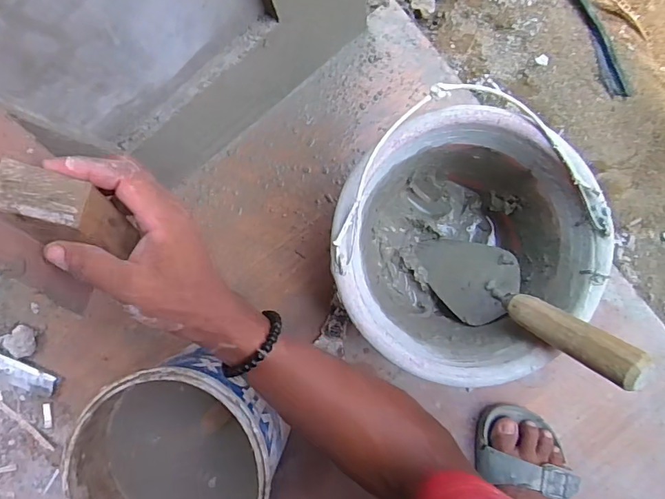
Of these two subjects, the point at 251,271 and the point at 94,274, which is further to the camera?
the point at 251,271

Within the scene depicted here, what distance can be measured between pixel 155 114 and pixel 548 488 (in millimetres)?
583

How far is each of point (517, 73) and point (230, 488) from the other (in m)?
0.591

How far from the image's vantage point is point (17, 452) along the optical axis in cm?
58.5

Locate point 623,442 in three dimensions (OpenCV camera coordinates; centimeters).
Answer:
(36.0, 23.8, 56.8)

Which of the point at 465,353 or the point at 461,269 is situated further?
the point at 461,269

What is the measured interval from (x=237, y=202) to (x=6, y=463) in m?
0.445

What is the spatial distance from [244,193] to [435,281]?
262mm

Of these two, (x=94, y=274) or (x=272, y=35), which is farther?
(x=272, y=35)

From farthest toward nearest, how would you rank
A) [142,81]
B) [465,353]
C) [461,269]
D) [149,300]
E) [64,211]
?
[461,269]
[465,353]
[142,81]
[149,300]
[64,211]

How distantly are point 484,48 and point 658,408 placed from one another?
0.501 meters

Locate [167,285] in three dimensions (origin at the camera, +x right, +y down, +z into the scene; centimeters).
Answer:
(-10.4, 2.3, 29.0)

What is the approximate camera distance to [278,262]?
1.907ft

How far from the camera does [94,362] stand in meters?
0.587

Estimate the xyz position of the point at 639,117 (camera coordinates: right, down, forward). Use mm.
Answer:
(400, -172, 597)

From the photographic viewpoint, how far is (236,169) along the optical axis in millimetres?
582

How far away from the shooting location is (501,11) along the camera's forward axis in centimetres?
58.2

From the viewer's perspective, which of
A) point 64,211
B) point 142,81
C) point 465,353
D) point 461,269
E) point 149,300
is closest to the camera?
point 64,211

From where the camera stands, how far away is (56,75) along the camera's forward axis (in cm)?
32.7

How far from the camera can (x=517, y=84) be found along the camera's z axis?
593 millimetres

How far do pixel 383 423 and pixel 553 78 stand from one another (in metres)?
0.490

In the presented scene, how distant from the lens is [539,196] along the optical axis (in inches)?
18.62

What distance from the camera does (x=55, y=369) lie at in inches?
23.02
